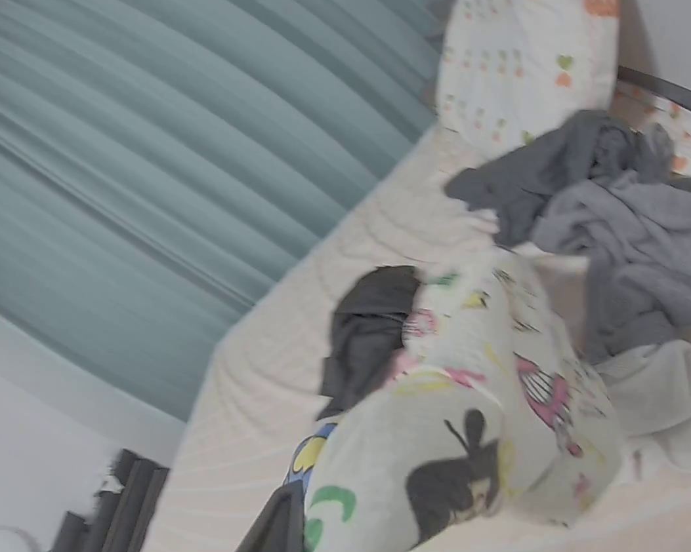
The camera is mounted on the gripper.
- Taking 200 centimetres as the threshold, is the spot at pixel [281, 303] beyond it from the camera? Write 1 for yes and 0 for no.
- 0
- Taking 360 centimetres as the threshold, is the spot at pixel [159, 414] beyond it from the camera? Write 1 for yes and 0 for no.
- 0
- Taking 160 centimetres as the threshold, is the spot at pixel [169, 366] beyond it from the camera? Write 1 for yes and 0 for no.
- 1
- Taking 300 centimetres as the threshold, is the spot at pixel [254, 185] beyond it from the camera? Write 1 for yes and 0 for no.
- 0
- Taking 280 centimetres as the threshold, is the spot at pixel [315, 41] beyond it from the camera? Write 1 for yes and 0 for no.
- 0
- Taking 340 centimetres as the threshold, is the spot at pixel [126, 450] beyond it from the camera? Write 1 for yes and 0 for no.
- 0
